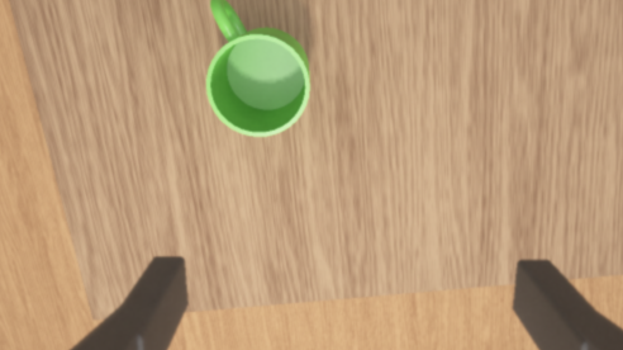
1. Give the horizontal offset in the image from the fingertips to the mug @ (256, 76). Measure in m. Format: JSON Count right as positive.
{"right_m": -0.065}
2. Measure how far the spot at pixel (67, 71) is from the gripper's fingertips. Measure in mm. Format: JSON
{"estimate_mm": 402}
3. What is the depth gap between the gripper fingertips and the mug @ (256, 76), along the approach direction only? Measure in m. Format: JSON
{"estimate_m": 0.323}
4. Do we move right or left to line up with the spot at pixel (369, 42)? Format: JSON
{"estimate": "right"}
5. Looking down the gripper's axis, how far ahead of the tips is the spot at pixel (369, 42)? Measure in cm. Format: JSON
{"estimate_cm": 32.9}
